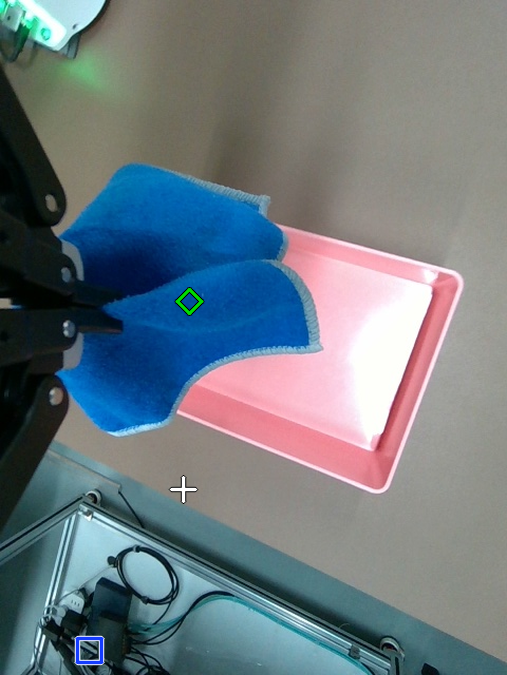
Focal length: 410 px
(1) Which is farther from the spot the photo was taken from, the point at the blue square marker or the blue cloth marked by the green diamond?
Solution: The point at the blue square marker.
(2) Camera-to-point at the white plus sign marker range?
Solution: About 60.6 centimetres.
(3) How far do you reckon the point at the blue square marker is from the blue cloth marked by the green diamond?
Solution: About 180.3 centimetres.
